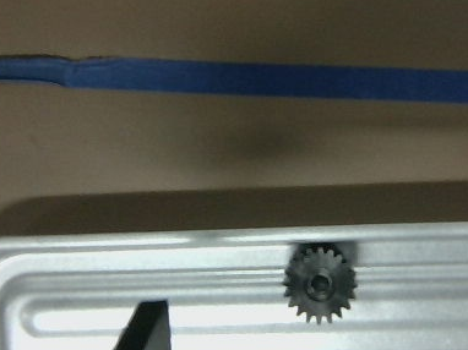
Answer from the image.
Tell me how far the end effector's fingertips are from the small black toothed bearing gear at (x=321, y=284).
The gap is 0.9 cm.
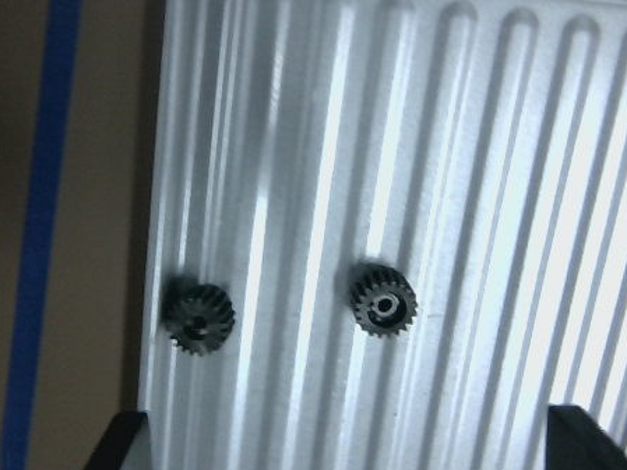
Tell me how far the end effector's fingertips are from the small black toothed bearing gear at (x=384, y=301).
The gap is 6.6 cm.
